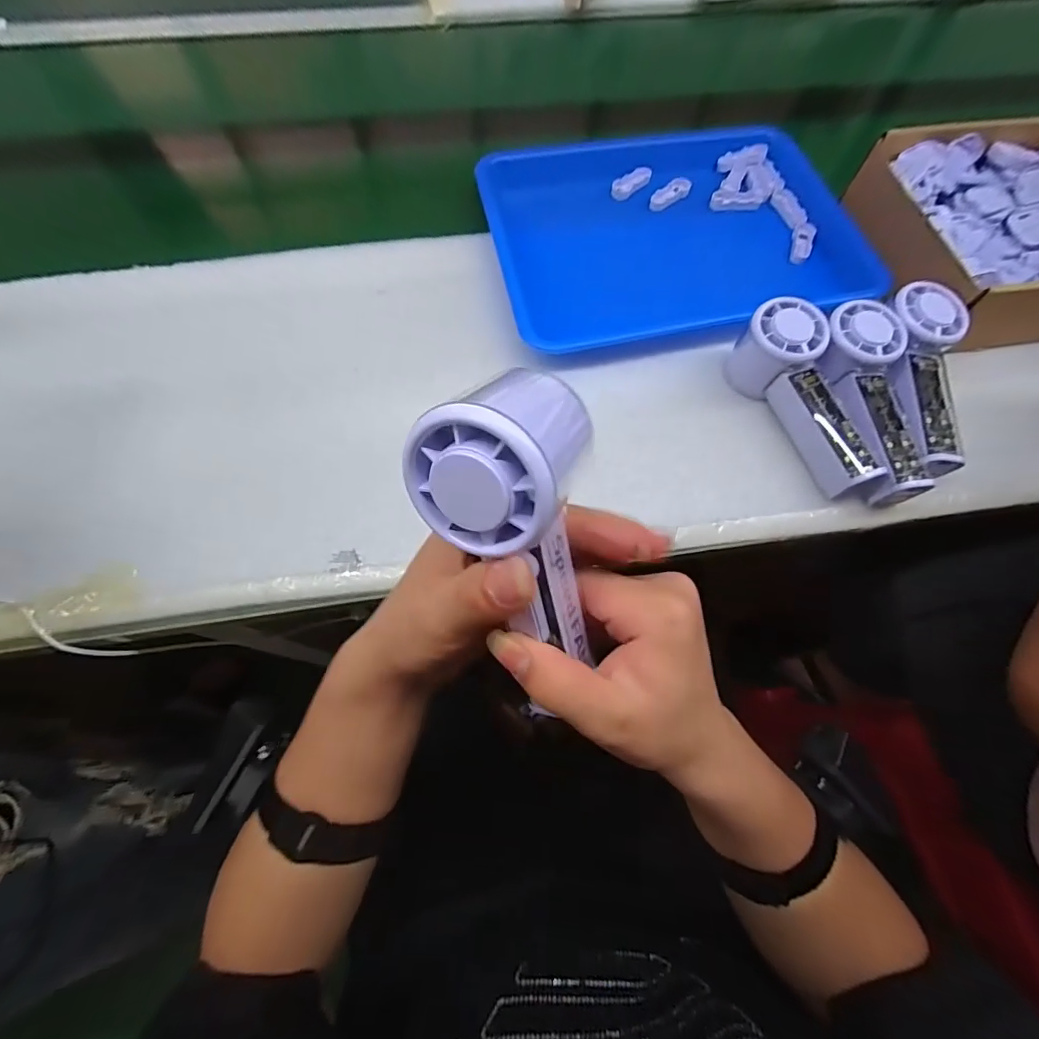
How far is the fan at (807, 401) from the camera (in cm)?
37.3
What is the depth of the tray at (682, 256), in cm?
46.8
